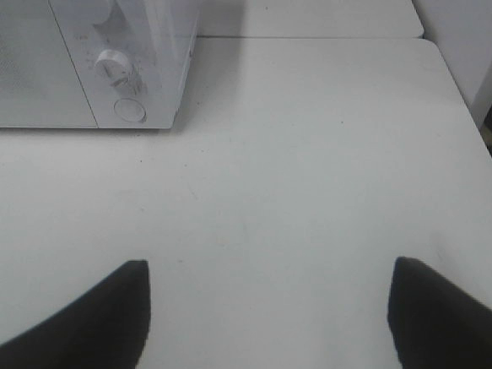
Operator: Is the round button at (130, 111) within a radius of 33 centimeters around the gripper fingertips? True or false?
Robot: false
